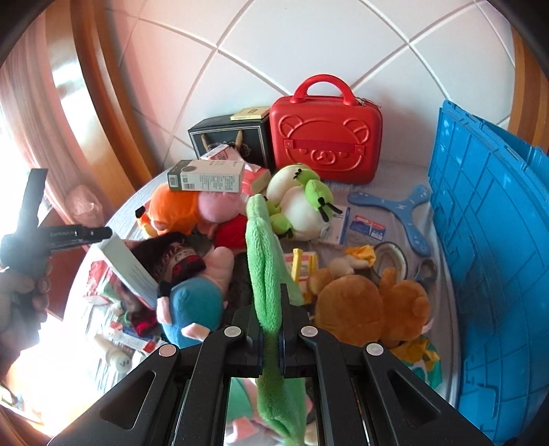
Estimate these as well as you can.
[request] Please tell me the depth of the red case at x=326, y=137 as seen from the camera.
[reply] ~0.473 m
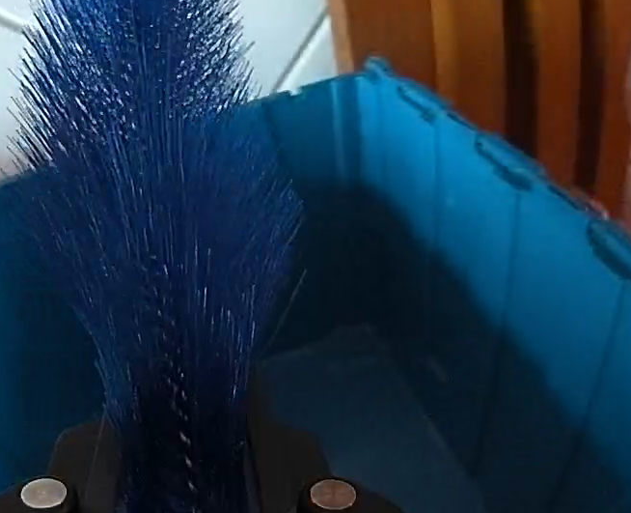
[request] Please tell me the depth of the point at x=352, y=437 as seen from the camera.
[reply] ~0.577 m
